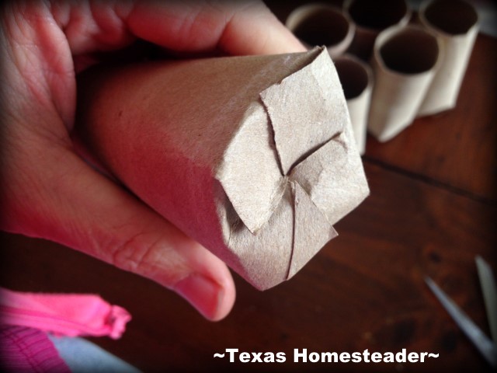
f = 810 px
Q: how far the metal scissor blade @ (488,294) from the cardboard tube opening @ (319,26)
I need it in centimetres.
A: Around 20 centimetres.
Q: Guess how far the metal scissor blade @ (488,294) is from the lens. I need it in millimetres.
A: Around 488 millimetres.
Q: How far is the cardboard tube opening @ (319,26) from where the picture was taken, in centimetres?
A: Around 54 centimetres.
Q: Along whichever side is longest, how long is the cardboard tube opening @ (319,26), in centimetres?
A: Around 4 centimetres.
